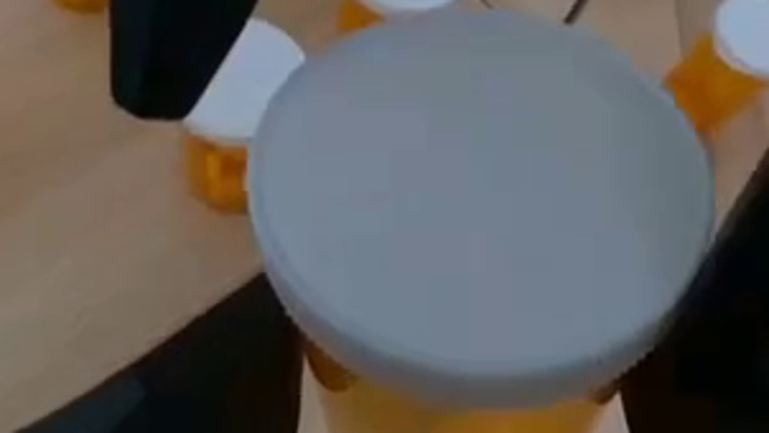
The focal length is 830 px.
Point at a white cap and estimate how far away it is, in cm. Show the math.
Position in the image: (482, 174)
Opposite edges: (250, 208), (711, 208)
Apparent span = 711 - 250 = 461 px
True span ~ 4.4 cm
Depth = focal length * true span / apparent span = 830 * 4.4 / 461 = 7.9 cm
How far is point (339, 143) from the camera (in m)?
0.08
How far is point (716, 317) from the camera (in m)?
0.07
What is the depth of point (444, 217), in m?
0.08
